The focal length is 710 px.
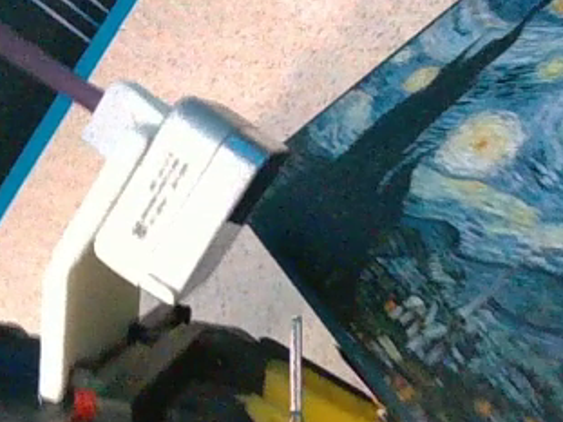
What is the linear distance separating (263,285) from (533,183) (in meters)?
0.20

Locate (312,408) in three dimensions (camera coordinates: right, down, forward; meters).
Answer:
(0.008, 0.052, 0.184)

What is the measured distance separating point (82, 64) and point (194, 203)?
62.6 cm

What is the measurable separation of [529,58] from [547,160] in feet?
0.14

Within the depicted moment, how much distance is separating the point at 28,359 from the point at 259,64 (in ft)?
1.04

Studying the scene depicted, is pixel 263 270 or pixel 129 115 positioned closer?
pixel 129 115

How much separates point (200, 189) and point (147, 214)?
0.01 m

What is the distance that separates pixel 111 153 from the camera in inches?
6.25

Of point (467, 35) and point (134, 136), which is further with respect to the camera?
point (467, 35)

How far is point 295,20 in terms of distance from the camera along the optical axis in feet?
1.53

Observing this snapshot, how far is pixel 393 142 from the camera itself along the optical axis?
0.21 meters

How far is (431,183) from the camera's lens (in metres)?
0.19

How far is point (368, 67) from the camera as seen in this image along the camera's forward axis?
0.39 meters

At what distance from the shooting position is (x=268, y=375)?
188 mm

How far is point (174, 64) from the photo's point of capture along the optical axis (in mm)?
559

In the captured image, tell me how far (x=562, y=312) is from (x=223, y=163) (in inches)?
3.00

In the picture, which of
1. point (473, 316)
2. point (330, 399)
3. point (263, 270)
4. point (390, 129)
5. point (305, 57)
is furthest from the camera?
point (305, 57)

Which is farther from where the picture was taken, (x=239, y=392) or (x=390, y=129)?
(x=390, y=129)

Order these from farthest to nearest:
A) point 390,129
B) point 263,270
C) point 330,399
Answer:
point 263,270 → point 390,129 → point 330,399

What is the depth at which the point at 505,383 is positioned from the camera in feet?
0.46

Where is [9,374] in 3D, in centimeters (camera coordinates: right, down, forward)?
(-7.0, 4.2, 18.0)

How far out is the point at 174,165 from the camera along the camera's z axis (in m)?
0.15

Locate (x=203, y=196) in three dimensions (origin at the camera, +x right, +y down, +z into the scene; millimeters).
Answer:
(-17, -3, 153)
